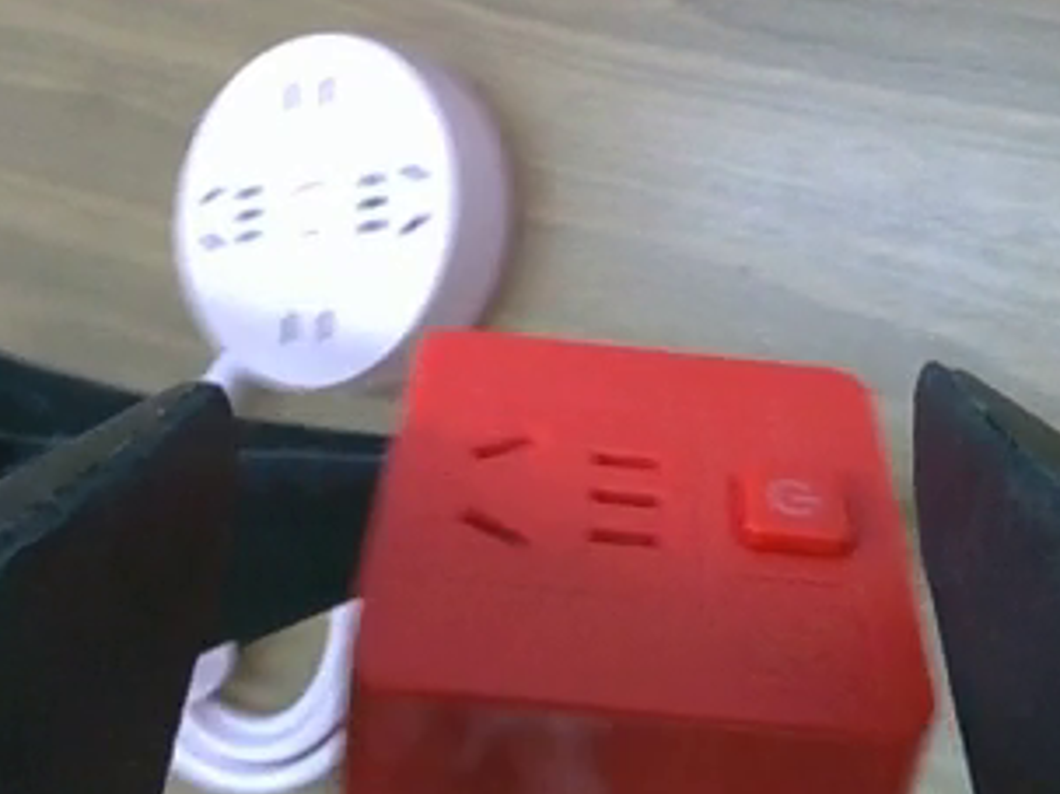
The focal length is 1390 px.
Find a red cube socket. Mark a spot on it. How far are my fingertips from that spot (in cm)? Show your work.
Where the fingertips would meet: pixel (569, 409), depth: about 14.9 cm
Red cube socket: pixel (638, 718), depth: about 13.0 cm
Forward = object depth - fingertip depth = 13.0 - 14.9 = -1.9 cm
Right of the fingertips: about 0.7 cm
Down from the fingertips: about 2.7 cm
Total distance = sqrt(forward^2 + right^2 + down^2) = sqrt((-1.9)^2 + 0.7^2 + 2.7^2) = 3.4 cm
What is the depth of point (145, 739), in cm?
12.5
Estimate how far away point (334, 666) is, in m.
0.391
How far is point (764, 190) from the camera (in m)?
0.352
